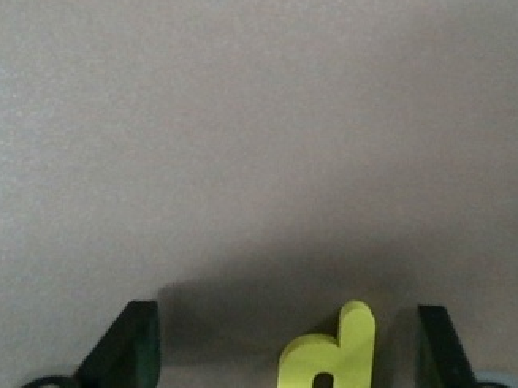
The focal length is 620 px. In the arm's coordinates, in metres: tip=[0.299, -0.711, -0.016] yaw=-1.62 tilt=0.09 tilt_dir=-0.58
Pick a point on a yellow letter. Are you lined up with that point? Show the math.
Yellow letter: pixel (311, 355)
Spot straight below the gripper: (286, 348)
Error right in the picture ~ 0.007 m
Error up in the picture ~ 0.004 m
Picture right, in the arm's axes = (cos(yaw), sin(yaw)) = (cos(-1.62), sin(-1.62)) = (-0.049, -0.999)
Picture up, in the arm's axes = (-sin(yaw), cos(yaw)) = (0.999, -0.049)
Move = error right * picture right + error up * picture up = 0.007 * (-0.049, -0.999) + 0.004 * (0.999, -0.049) = (0.004, -0.007) m
Target = tip + move = (0.299, -0.711) + (0.004, -0.007) = (0.303, -0.718) m
Length of the move = sqrt(0.004**2 + (-0.007)**2) = 0.008 m
Lined up (within 0.02 m)? 0.008 < 0.02, so yes
